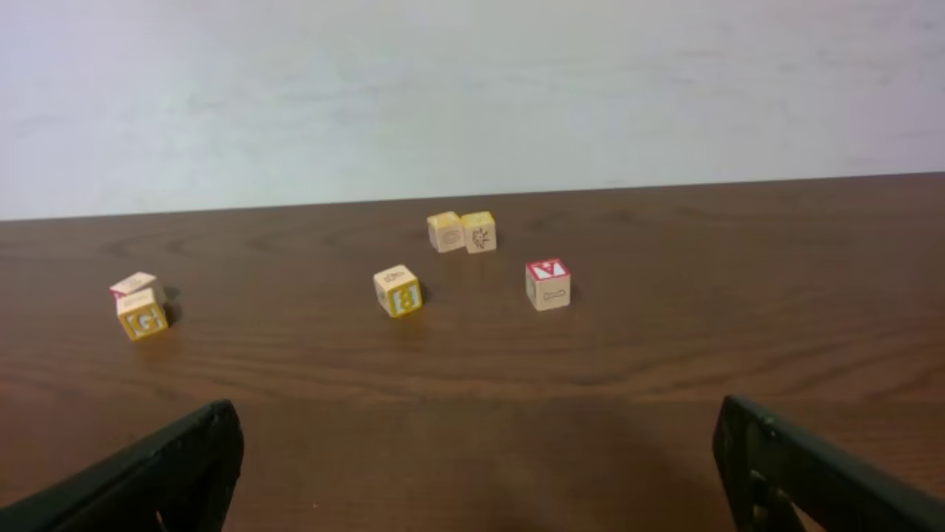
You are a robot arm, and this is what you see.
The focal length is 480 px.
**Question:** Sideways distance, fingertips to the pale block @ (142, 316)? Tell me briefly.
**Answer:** 28.6 cm to the left.

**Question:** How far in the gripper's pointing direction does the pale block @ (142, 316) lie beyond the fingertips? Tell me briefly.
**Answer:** 28.4 cm or so.

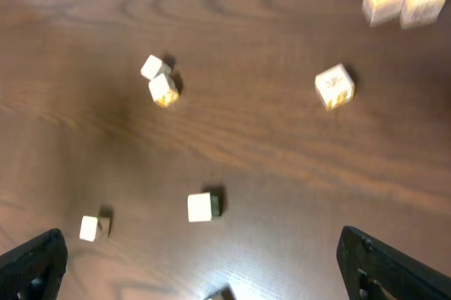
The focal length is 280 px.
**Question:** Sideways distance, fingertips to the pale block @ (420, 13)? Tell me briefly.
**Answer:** 22.8 cm to the right.

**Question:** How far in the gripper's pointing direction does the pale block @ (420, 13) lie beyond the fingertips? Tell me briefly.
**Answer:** 24.2 cm or so.

